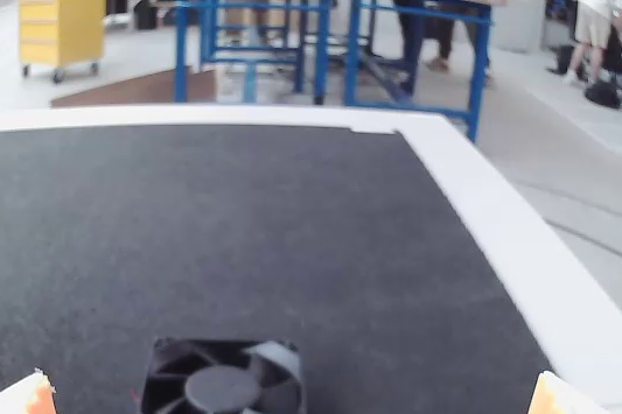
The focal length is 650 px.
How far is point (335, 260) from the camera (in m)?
0.570
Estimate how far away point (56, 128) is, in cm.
90.8
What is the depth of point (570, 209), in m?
2.732
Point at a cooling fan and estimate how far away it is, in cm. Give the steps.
Pixel: (223, 401)
Endpoints: (139, 406), (305, 409)
Size in pixels = √((305 - 139)² + (409 - 406)²) = 166 px
Actual size ≈ 9.2 cm
Distance from the camera = focal length · actual size / size in pixels = 650 · 9.2 / 166 = 36.0 cm
